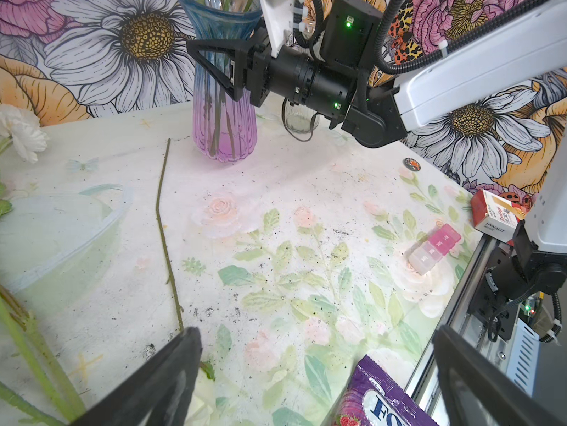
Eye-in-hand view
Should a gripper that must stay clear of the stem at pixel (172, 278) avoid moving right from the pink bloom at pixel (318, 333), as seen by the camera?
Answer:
No
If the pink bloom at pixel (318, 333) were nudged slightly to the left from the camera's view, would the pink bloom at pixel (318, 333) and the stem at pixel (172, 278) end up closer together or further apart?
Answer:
Closer together
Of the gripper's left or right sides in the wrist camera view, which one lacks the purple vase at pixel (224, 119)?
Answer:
Right
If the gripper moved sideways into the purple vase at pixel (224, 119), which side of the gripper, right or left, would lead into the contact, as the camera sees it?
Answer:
Left
